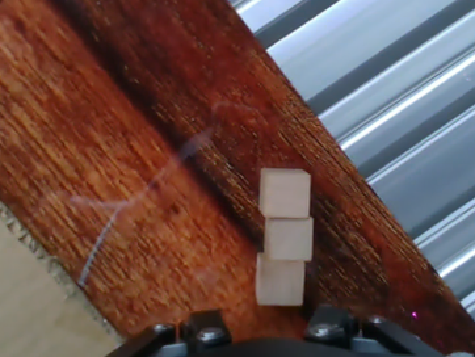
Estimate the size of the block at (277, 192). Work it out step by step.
Real span ≈ 2.2 cm
Edges: (260, 192), (310, 192)
Span in pixels = 310 - 260 = 50 px
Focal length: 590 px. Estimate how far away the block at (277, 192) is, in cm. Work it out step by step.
Depth = focal length · real span / span in pixels = 590 · 2.2 / 50 = 26.0 cm
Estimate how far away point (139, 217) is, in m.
0.271
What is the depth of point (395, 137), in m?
0.285
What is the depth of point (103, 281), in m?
0.271
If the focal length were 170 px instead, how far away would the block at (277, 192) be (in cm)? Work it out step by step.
Depth = focal length · real span / span in pixels = 170 · 2.2 / 50 = 7.5 cm
